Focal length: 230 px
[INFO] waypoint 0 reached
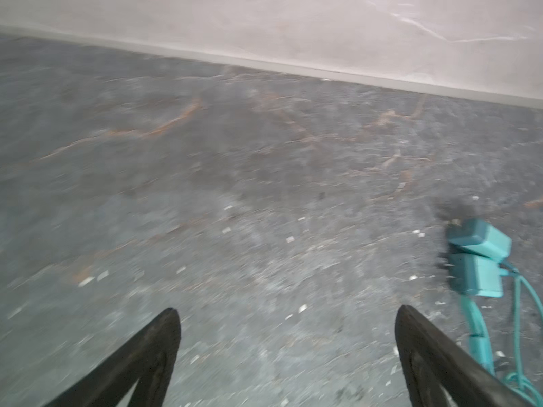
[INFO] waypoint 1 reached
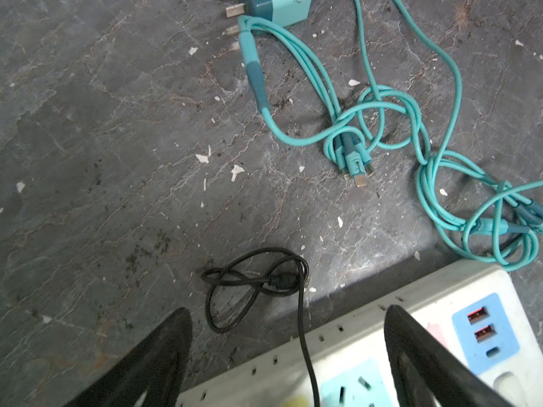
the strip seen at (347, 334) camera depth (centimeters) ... 13.0
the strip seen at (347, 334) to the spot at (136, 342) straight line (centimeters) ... 12.8
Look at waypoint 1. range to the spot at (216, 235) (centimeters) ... 15.7
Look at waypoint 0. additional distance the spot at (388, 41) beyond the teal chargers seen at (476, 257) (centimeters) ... 5.4
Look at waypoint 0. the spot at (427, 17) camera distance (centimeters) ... 26.7
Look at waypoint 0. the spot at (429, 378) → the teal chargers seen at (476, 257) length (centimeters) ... 25.6
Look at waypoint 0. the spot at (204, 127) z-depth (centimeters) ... 29.3
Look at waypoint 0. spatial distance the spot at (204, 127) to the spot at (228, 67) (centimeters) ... 9.5
